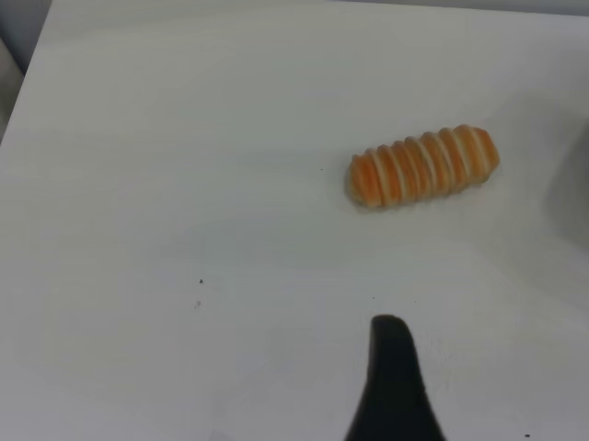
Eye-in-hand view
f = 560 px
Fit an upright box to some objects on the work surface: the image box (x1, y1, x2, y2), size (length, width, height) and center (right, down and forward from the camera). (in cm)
- brown striped bread: [349, 125, 500, 208], [14.1, 5.8, 4.0], [12.2, -4.6, 53.8] cm

